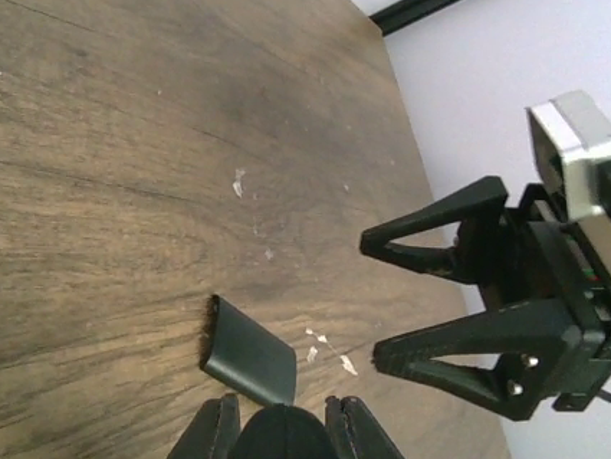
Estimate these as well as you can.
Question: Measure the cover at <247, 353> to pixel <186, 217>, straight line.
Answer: 72 mm

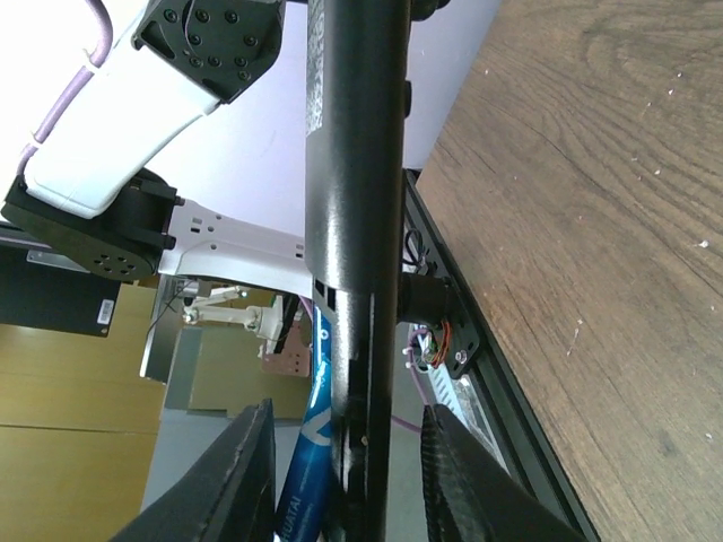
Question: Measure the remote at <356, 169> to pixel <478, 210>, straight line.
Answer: 502 mm

